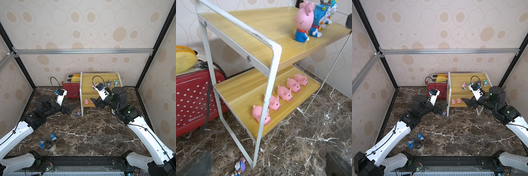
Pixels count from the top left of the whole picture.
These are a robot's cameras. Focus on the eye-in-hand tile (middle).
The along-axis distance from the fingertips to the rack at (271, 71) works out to 64 mm.
